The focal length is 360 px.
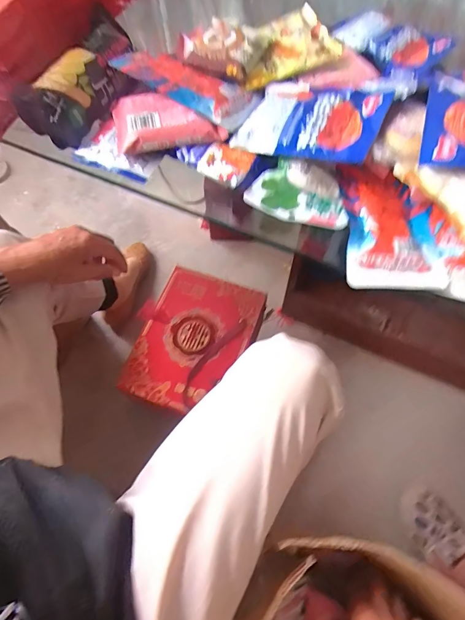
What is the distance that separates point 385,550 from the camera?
1.031 feet

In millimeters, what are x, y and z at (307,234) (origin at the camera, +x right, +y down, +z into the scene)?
(89, -89, 422)

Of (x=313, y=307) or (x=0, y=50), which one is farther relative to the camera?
(x=313, y=307)

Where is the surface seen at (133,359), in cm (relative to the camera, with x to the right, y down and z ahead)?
(-17.3, 8.6, 62.1)

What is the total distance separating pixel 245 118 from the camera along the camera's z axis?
44.3 centimetres

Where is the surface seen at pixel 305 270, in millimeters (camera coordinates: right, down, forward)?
(150, -81, 727)

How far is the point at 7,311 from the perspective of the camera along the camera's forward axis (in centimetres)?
41.5

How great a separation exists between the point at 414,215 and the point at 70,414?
925 millimetres

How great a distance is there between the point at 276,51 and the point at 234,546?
575 mm

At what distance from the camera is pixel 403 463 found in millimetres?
730

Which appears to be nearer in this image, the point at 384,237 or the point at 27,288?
the point at 384,237

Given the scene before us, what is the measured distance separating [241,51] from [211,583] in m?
0.580

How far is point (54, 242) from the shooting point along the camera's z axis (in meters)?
0.424

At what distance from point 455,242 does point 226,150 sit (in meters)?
0.279

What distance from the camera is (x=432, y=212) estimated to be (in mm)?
394

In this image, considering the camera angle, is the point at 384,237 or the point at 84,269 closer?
the point at 384,237

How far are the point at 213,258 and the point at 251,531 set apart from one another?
2.395 ft

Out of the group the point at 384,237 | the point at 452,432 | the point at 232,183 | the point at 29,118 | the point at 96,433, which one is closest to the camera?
the point at 384,237

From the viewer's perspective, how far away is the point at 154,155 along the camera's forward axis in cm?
44.0

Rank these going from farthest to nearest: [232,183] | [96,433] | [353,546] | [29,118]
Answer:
[96,433], [29,118], [232,183], [353,546]

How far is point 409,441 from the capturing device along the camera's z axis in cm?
74.5

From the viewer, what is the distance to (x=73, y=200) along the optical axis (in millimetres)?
1102

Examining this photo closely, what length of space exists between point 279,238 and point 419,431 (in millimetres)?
576
